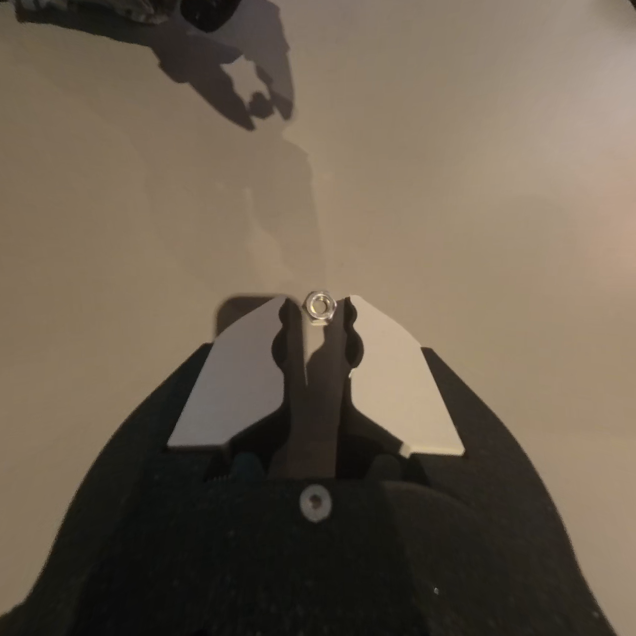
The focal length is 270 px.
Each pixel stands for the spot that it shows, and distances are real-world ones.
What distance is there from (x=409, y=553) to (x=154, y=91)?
276 mm

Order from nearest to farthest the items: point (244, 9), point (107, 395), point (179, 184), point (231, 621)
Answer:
point (231, 621), point (107, 395), point (179, 184), point (244, 9)

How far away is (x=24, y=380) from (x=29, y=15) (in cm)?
26.8

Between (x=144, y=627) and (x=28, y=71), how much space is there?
0.311 metres

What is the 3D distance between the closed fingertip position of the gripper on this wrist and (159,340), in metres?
0.089

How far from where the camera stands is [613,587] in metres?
0.131

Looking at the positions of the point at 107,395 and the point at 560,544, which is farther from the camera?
the point at 107,395

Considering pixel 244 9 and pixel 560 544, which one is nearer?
pixel 560 544

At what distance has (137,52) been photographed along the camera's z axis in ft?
0.638

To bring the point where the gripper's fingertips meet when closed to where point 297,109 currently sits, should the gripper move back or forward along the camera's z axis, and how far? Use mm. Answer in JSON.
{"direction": "forward", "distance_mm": 49}

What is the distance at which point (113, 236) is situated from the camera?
158 millimetres

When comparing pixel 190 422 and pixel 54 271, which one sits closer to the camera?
pixel 190 422

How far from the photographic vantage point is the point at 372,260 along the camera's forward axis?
0.167m

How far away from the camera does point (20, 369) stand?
0.136 meters

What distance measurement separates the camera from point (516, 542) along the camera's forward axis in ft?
0.157

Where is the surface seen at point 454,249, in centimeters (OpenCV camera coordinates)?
(8.8, -4.4, 17.3)

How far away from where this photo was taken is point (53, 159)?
0.168 metres

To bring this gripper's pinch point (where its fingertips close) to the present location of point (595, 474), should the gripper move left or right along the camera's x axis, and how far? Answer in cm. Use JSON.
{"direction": "right", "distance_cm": 15.0}

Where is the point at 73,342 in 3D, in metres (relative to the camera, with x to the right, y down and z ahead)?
(-0.130, 0.013, 0.141)

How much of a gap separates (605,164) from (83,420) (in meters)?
0.378

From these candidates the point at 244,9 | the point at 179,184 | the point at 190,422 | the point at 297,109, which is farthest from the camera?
the point at 244,9

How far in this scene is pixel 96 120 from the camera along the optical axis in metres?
0.177

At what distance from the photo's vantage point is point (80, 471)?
5.00 inches

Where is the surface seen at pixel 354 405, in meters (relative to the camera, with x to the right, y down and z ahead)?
(0.010, 0.024, 0.072)

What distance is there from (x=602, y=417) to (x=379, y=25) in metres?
0.326

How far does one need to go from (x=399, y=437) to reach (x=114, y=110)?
0.258m

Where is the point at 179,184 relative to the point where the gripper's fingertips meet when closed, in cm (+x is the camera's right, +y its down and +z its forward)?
(-8.8, -7.6, 2.7)
